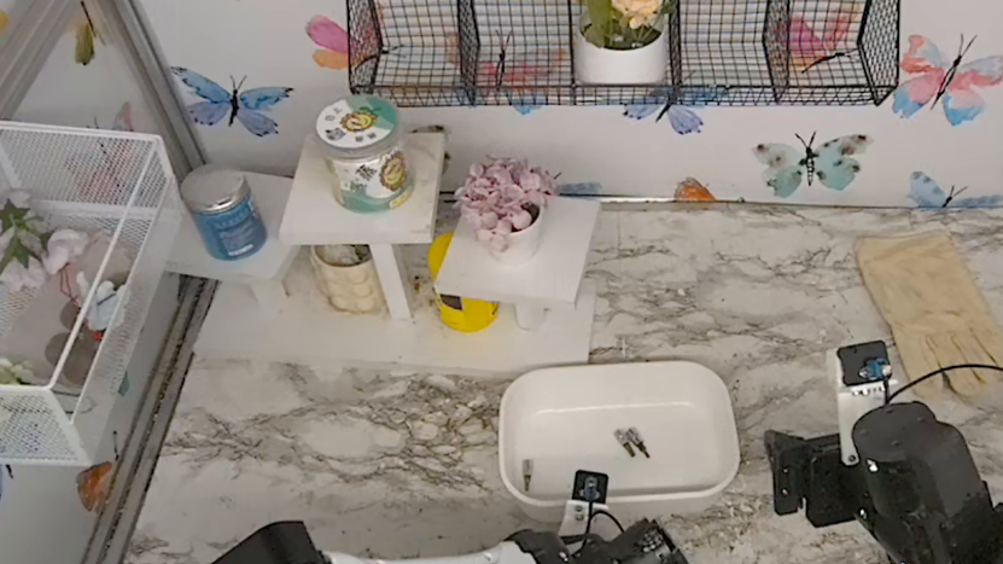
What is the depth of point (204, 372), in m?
1.071
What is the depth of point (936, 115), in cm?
115.5
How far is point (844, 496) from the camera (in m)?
0.711
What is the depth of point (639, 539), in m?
0.704
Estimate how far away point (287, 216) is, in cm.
92.0
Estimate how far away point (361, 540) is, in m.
0.936
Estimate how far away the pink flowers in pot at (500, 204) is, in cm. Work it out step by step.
Edge pixels: (457, 190), (542, 218)
True size ≈ 8.8 cm
Apparent size = √((542 − 457)² + (218 − 190)²) = 89 px
Focal length ≈ 910 px
Depth = focal length × true size / apparent size = 910 × 8.8 / 89 = 90.0 cm
